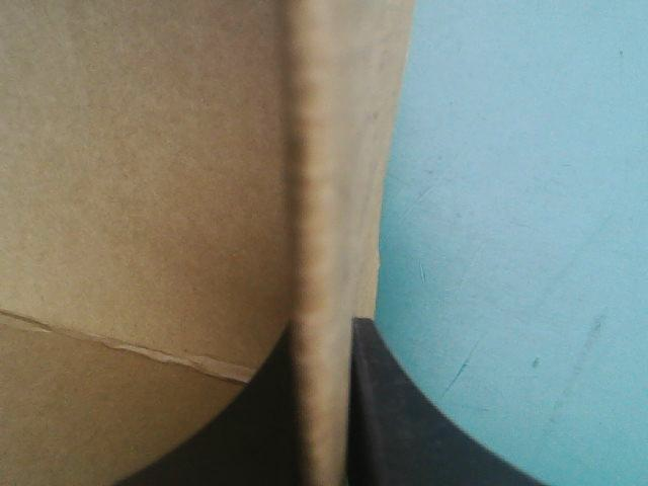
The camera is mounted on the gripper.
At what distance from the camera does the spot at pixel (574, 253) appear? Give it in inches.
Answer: 10.7 inches
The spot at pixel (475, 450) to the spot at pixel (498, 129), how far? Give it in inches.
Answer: 9.3 inches
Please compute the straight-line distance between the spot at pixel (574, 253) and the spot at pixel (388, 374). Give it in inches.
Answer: 8.6 inches
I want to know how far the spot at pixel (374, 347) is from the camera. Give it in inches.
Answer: 4.0 inches
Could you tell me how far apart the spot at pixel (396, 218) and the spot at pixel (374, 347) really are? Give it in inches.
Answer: 7.3 inches
